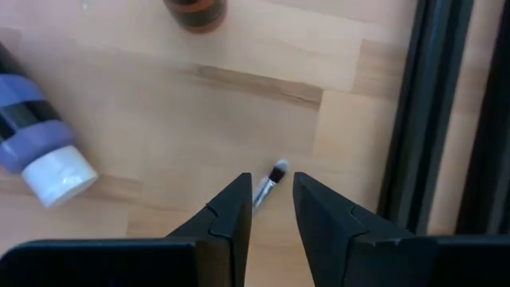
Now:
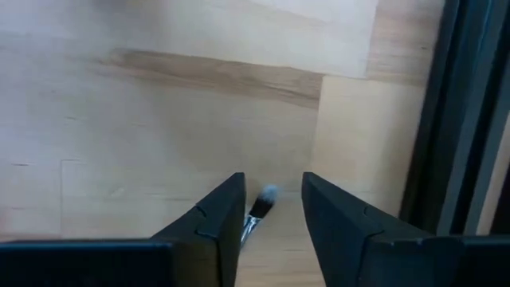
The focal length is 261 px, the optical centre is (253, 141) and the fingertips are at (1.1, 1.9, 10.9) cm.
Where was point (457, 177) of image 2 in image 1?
[414, 165]
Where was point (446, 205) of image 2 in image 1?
[408, 182]
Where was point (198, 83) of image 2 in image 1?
[241, 88]
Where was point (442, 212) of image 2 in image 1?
[405, 188]
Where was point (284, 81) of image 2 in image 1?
[296, 91]
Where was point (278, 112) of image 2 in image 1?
[291, 111]
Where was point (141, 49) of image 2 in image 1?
[209, 65]
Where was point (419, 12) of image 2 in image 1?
[391, 51]
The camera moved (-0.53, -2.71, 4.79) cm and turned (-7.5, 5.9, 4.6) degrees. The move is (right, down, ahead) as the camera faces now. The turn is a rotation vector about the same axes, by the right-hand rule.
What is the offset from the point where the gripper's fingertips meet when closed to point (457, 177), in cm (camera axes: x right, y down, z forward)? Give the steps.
In image 1: (414, 165)
Lens distortion: small
Without the rotation = (414, 165) rotated by (7.5, -5.9, -4.6) degrees = (379, 119)
Disparity in x = 379 - 457 = -78 px
Pixels from centre = 379 - 253 = 126 px
Depth = (focal length * move right - pixels from centre * move ahead) / disparity = (261 * (-0.53) - 126 * 4.79) / (-78) = (-138.33 - 603.54) / (-78) = -741.87 / (-78) = 9.5 cm
Right of the camera = (x - centre x) * depth / focal length = (457 - 253) * 9.5 / 261 = 7.4 cm
Down from the camera = (y - centre y) * depth / focal length = (177 - 141) * 9.5 / 261 = 1.3 cm
Offset = (right, down, depth) - fingertips = (7.4, 1.3, 9.5) - (1.1, 1.9, 10.9) = (6.3, -0.6, -1.4) cm
Between the fingers? no
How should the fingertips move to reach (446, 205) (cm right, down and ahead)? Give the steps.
In image 1: (408, 182)
Lens distortion: small
Without the rotation = (408, 182) rotated by (7.5, -5.9, -4.6) degrees = (374, 136)
Disparity in x = 374 - 446 = -72 px
Pixels from centre = 374 - 253 = 121 px
Depth = (focal length * move right - pixels from centre * move ahead) / disparity = (261 * (-0.53) - 121 * 4.79) / (-72) = (-138.33 - 579.59) / (-72) = -717.92 / (-72) = 10.0 cm
Right of the camera = (x - centre x) * depth / focal length = (446 - 253) * 10.0 / 261 = 7.4 cm
Down from the camera = (y - centre y) * depth / focal length = (205 - 141) * 10.0 / 261 = 2.5 cm
Offset = (right, down, depth) - fingertips = (7.4, 2.5, 10.0) - (1.1, 1.9, 10.9) = (6.3, 0.6, -0.9) cm
Between the fingers? no
